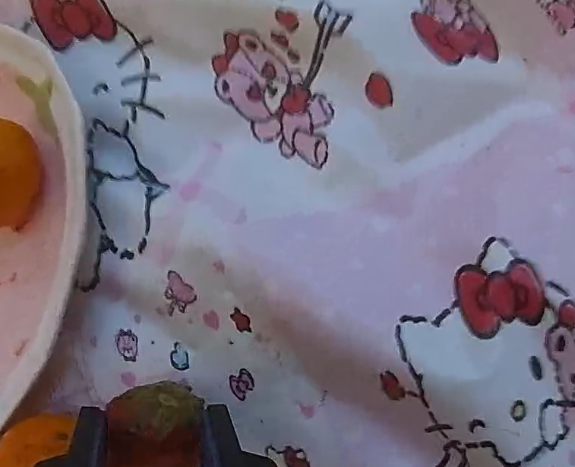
The depth of pixel x=311, y=33 is 14 cm.
Relative to the camera, pixel x=353, y=125 sits at a depth of 13 cm.
The camera is separated from pixel x=251, y=333 by 13 cm.
Pixel x=156, y=369 appears at a camera distance of 14 cm.
The distance separating pixel x=311, y=33 and pixel x=125, y=242 is roughly 9 cm.
Pixel x=125, y=242 sits 14 cm from the camera.
The direct distance between pixel x=156, y=369 and pixel x=251, y=333 works out to 4 cm.
